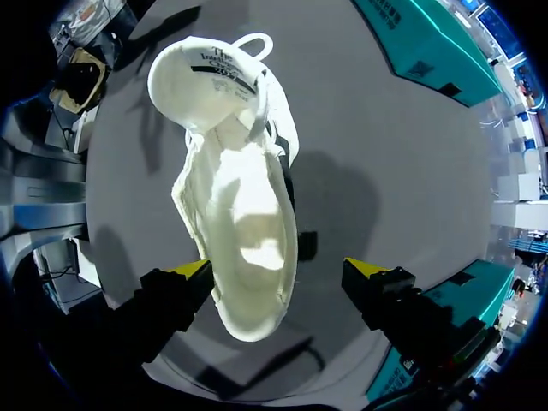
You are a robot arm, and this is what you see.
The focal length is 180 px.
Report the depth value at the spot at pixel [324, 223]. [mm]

Depth: 216 mm.

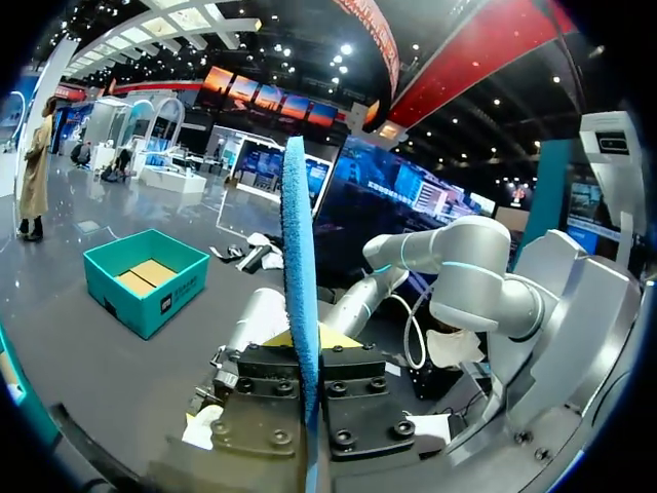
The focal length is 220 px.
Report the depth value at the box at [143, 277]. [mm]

Depth: 587 mm.

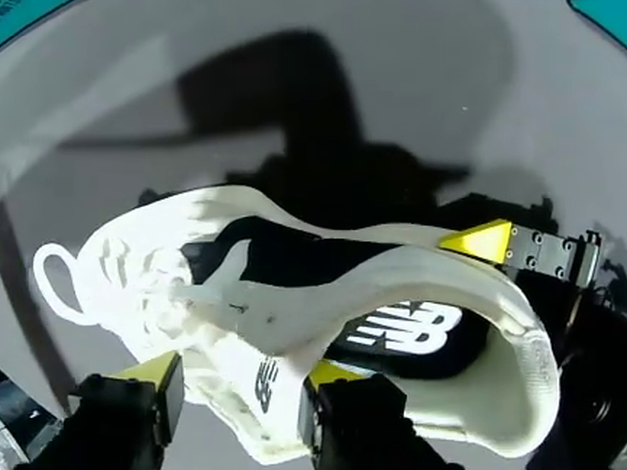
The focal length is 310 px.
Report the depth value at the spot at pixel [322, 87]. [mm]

Depth: 173 mm.

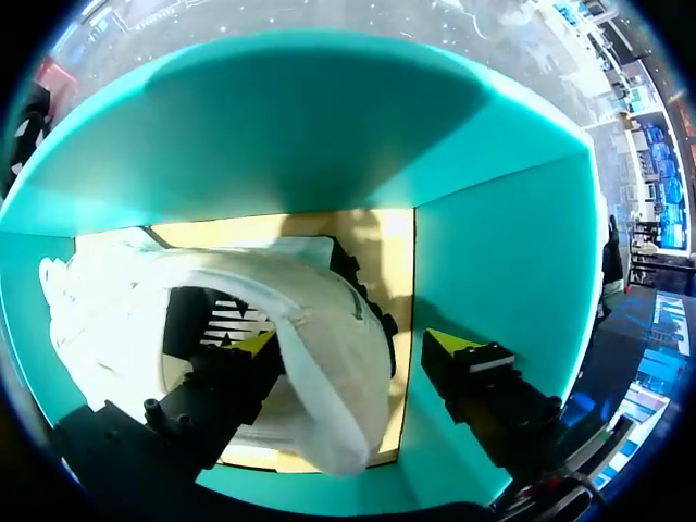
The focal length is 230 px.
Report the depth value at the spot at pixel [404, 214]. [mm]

Depth: 163 mm.

